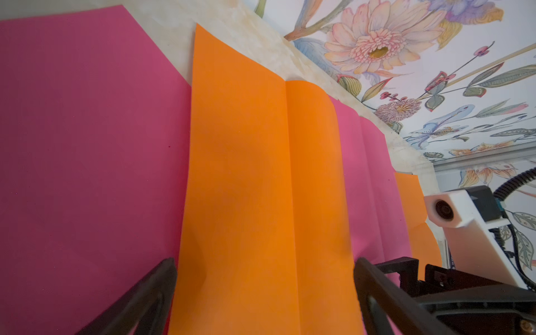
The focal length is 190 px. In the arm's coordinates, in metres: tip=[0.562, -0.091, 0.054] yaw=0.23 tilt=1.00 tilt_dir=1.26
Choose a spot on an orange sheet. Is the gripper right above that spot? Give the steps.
Orange sheet: at (265, 278)
Spot straight below the gripper: (231, 262)
Offset right in the picture ≈ 0.029 m
Offset up in the picture ≈ -0.012 m
Picture right, in the arm's axes = (cos(yaw), sin(yaw)) = (cos(0.23), sin(0.23)) = (0.974, 0.228)
Picture up, in the arm's axes = (-sin(yaw), cos(yaw)) = (-0.228, 0.974)
Move = offset right · picture right + offset up · picture up = 0.029 · (0.974, 0.228) + (-0.012) · (-0.228, 0.974) = (0.031, -0.005) m
New position = tip + move = (0.562, -0.091) + (0.031, -0.005) = (0.593, -0.096) m
Distance to move = √(0.031² + (-0.005)²) = 0.031 m
Lined up (within 0.02 m)? 0.031 ≥ 0.02, so no
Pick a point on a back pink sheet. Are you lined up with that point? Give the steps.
Back pink sheet: at (95, 94)
Spot straight below the gripper: (231, 262)
Offset right in the picture ≈ -0.086 m
Offset up in the picture ≈ 0.082 m
Picture right, in the arm's axes = (cos(yaw), sin(yaw)) = (cos(0.23), sin(0.23)) = (0.974, 0.228)
Picture up, in the arm's axes = (-sin(yaw), cos(yaw)) = (-0.228, 0.974)
Move = offset right · picture right + offset up · picture up = -0.086 · (0.974, 0.228) + 0.082 · (-0.228, 0.974) = (-0.102, 0.060) m
New position = tip + move = (0.562, -0.091) + (-0.102, 0.060) = (0.460, -0.031) m
Distance to move = √((-0.102)² + 0.060²) = 0.118 m
Lined up (within 0.02 m)? 0.118 ≥ 0.02, so no
